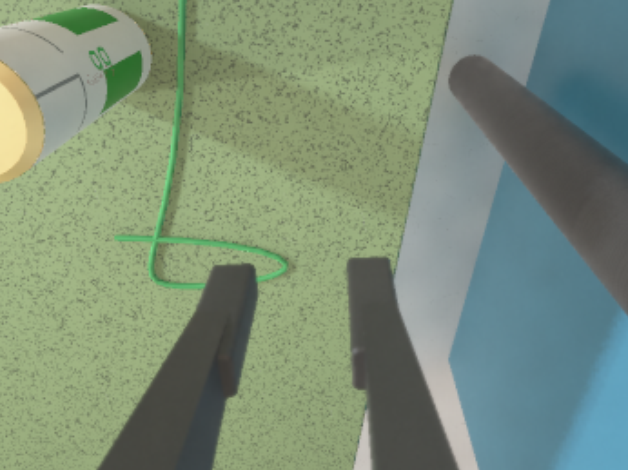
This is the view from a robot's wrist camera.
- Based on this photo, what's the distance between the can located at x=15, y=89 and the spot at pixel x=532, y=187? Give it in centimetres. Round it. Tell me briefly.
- About 49 centimeters apart.
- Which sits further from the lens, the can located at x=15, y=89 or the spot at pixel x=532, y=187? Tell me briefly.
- My answer is the spot at pixel x=532, y=187.
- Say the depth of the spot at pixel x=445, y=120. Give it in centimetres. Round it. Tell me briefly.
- It's roughly 97 centimeters from the lens.
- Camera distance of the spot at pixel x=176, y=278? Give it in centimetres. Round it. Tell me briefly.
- It's 39 centimeters away.
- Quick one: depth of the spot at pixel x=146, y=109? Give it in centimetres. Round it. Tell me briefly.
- That's 33 centimeters.
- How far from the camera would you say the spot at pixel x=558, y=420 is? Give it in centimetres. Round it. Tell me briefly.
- 74 centimeters, roughly.
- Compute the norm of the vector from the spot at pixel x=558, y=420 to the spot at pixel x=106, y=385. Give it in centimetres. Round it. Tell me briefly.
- Just about 60 centimeters.
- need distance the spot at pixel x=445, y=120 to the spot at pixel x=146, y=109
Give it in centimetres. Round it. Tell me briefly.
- That's roughly 75 centimeters.
